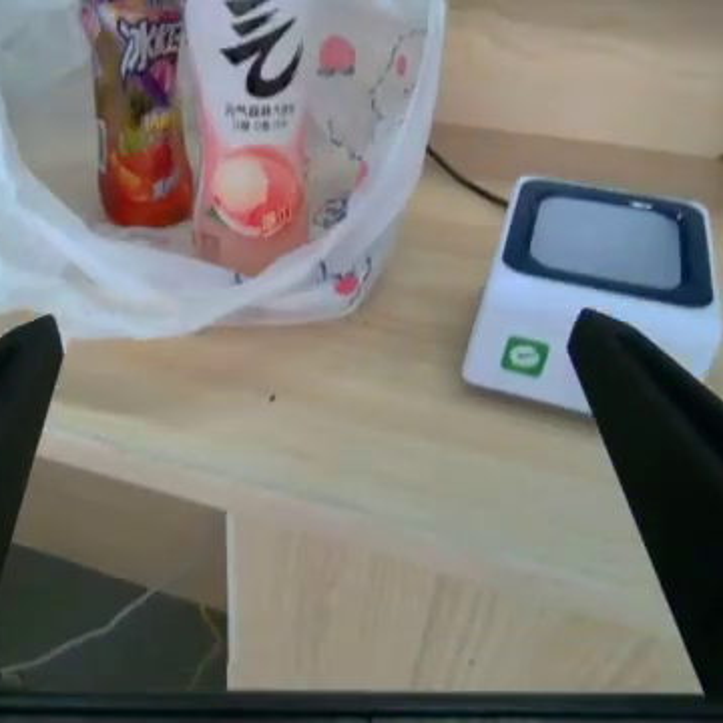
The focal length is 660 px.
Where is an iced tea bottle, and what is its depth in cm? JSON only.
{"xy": [135, 113], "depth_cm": 41.0}
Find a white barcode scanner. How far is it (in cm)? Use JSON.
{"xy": [599, 292], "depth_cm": 28.4}
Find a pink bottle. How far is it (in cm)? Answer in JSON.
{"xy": [260, 141], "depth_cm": 32.9}
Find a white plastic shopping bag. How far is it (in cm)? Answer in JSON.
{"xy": [35, 242], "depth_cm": 32.8}
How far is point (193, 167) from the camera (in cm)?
47.0
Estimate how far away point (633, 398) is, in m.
0.107
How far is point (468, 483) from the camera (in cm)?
29.4
